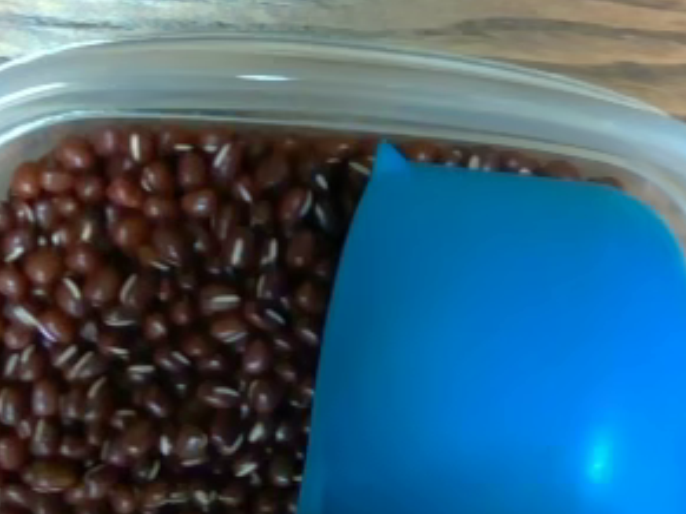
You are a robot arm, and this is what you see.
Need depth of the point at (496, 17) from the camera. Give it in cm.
19.1 cm
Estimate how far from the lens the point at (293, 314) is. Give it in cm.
14.1 cm
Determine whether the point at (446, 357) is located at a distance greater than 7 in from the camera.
nope
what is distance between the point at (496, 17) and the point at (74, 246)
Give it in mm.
117 mm
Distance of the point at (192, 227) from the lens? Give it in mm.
139 mm
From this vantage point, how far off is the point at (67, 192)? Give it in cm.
13.6 cm
